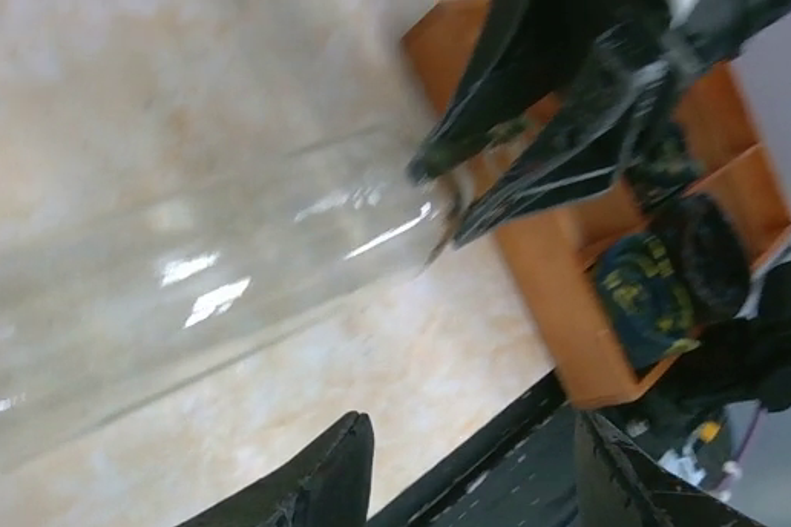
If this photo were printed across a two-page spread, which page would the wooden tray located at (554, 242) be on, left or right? Right.
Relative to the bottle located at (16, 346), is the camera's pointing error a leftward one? No.
